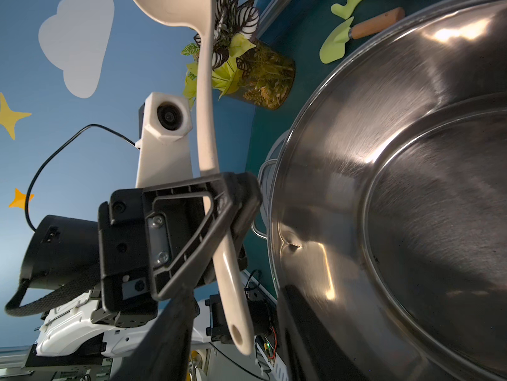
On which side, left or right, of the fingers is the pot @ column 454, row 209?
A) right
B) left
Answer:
A
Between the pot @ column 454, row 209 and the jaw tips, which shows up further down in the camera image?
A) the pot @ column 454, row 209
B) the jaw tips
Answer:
B
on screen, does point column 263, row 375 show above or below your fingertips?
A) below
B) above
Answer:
A
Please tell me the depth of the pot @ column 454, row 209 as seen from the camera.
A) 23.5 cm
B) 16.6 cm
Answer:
A
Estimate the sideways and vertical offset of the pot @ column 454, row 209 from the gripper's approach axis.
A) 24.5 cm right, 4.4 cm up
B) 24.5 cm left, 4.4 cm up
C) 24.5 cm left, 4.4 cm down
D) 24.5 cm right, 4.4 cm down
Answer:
D
